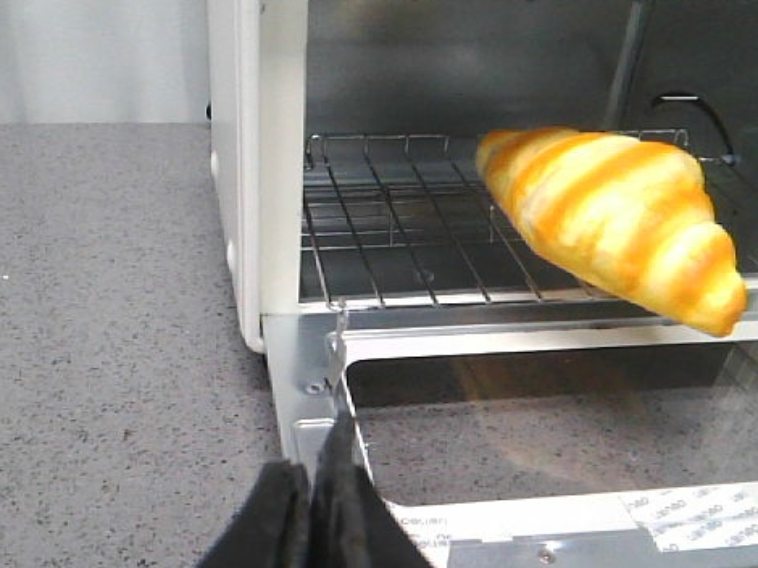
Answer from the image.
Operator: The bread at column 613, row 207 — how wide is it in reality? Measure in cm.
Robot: I'd put it at 6.7 centimeters.
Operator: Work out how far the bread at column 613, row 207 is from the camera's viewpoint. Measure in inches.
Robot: I'd estimate 12.8 inches.
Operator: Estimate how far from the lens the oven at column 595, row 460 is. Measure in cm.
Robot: 35.9 centimeters or so.
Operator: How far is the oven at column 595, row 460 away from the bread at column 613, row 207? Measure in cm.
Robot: Close to 11.4 centimeters.
